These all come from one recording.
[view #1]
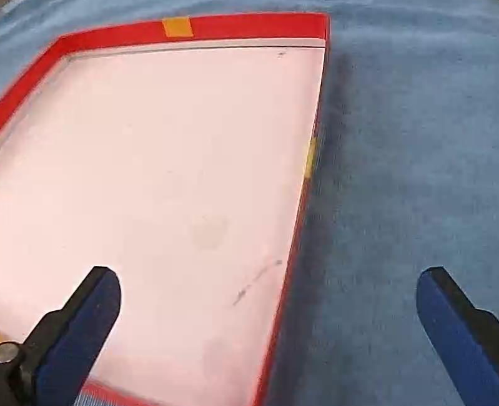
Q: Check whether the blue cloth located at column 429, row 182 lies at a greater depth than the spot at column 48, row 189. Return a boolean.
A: false
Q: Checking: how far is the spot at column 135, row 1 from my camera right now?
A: It's about 15.3 inches away.
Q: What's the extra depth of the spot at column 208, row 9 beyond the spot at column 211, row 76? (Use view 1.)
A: The gap is 2.8 inches.
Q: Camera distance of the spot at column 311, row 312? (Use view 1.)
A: Roughly 6.3 inches.
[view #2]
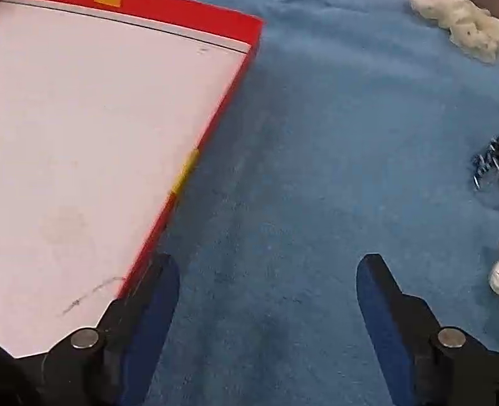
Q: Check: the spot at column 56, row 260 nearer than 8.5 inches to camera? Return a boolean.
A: true
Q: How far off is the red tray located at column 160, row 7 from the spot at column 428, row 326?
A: I'd say 10.1 inches.
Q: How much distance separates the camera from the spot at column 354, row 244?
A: It's roughly 7.2 inches from the lens.
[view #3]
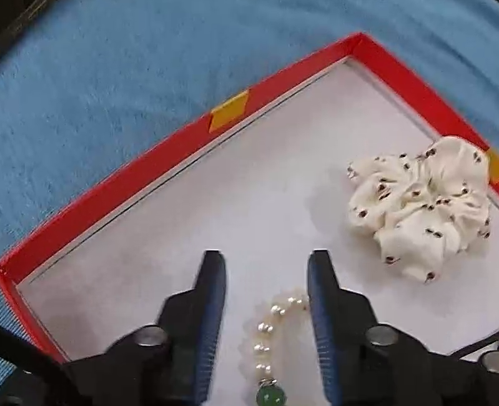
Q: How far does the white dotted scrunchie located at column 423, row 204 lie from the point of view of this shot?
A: Estimated at 6.7 inches.
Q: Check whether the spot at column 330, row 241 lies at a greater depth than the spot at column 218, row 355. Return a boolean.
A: true
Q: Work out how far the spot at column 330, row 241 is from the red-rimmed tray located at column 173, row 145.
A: Close to 3.5 inches.
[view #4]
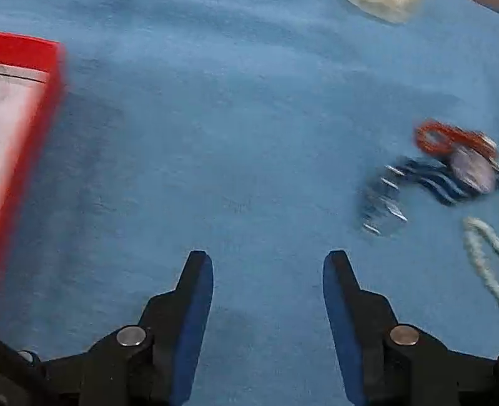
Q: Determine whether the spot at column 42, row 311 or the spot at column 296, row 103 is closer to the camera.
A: The spot at column 42, row 311 is closer.
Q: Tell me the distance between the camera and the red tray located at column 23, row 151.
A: About 5.3 inches.
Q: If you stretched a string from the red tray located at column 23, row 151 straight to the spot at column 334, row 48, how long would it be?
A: Best guess: 8.1 inches.
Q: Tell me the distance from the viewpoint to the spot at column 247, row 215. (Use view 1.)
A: About 7.5 inches from the camera.
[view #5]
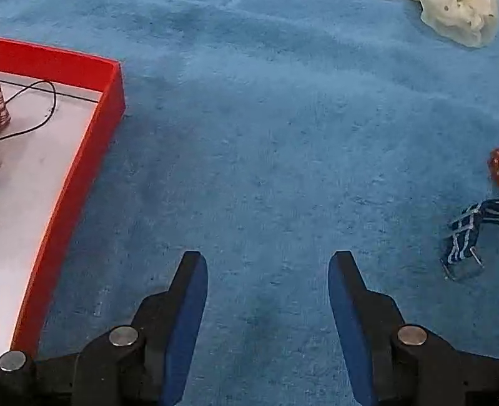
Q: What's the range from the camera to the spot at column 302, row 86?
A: The depth is 7.9 inches.
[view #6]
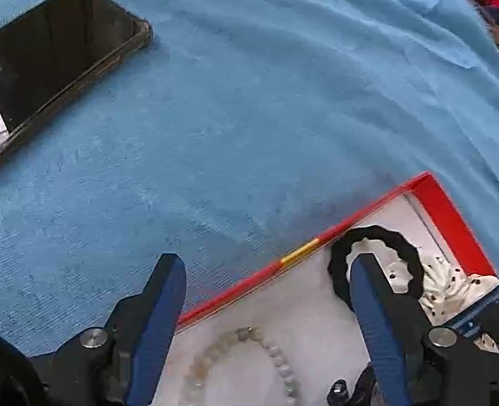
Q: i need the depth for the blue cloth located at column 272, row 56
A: I'd estimate 10.6 inches.
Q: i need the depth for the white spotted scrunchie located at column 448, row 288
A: 8.0 inches.
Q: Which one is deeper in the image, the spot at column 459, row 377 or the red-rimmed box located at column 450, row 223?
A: The red-rimmed box located at column 450, row 223 is further.
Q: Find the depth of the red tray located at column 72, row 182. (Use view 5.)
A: It's roughly 5.1 inches from the lens.
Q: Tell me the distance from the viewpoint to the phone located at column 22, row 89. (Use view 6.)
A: 6.8 inches from the camera.
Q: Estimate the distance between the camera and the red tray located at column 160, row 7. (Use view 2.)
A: It's about 9.6 inches away.
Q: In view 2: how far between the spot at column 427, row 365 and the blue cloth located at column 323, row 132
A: 6.8 inches
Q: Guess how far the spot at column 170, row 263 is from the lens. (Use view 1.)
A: I'd say 7.1 inches.
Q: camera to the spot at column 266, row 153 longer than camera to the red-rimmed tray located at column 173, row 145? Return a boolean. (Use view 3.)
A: true
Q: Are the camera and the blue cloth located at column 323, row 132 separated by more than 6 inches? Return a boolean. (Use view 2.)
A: true
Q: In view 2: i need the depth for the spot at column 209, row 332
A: Close to 5.7 inches.
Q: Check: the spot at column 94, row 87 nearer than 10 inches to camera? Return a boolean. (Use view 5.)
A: true
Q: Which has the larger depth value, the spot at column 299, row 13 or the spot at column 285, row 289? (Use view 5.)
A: The spot at column 299, row 13.
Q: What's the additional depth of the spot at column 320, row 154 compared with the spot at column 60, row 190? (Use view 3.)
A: I'd say 2.0 inches.
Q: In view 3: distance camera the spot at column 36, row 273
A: The depth is 5.4 inches.
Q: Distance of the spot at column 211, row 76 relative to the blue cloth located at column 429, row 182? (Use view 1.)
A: Roughly 6.5 inches.
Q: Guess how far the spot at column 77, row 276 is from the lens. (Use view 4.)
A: The camera is 5.8 inches from the spot at column 77, row 276.
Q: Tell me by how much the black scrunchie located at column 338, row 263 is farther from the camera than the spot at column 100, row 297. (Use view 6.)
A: The black scrunchie located at column 338, row 263 sits 2.1 inches further back.
